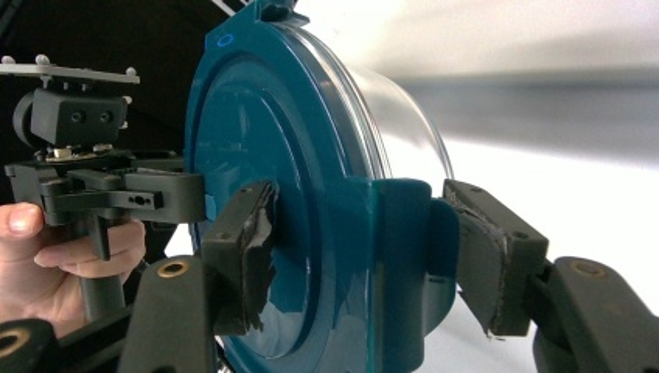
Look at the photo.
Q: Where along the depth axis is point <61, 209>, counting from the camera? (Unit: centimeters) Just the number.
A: 15.7
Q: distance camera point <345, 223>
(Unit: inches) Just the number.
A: 2.9
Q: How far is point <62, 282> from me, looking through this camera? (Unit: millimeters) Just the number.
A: 226
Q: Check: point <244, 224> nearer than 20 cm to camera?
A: Yes.
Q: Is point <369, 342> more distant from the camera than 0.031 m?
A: Yes.
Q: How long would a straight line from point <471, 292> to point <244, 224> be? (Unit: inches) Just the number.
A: 2.1
